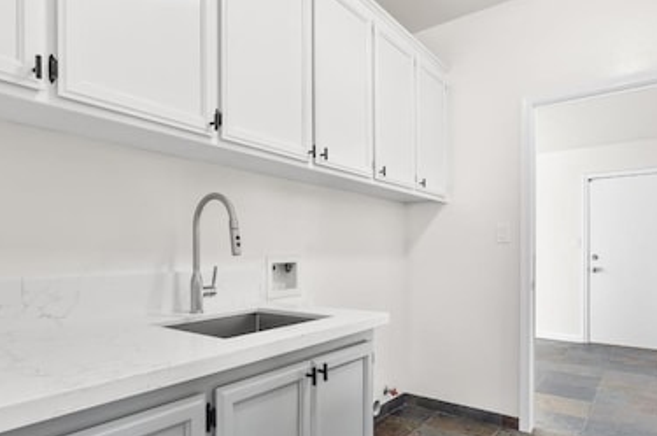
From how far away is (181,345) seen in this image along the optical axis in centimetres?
104

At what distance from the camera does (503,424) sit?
8.95 ft

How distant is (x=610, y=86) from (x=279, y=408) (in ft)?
8.40

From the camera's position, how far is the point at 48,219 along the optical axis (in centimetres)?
129

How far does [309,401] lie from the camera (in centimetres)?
126

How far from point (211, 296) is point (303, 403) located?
0.66 metres

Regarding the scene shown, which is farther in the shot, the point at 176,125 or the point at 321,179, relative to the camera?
the point at 321,179

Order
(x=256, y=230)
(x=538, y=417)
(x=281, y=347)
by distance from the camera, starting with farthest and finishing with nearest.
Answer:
(x=538, y=417) > (x=256, y=230) > (x=281, y=347)

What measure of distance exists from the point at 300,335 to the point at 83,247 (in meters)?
0.77

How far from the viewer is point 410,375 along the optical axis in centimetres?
311

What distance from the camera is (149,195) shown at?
5.16 ft

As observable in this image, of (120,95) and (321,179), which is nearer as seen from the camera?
(120,95)

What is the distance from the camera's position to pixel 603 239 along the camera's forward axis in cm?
543

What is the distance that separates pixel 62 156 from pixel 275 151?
710 millimetres

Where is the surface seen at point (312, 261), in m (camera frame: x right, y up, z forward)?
(-0.10, -0.25, 2.31)

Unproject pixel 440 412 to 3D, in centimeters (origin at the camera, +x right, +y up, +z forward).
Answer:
(76, -135, 295)

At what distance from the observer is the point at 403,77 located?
2.59 meters

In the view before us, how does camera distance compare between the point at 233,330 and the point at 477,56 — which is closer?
the point at 233,330

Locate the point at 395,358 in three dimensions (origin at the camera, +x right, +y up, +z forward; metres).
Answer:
(0.45, -0.98, 2.97)

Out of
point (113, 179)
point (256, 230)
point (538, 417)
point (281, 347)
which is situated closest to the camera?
point (281, 347)

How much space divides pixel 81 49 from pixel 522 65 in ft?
8.63

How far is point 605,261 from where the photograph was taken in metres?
5.39

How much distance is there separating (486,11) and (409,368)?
8.08ft
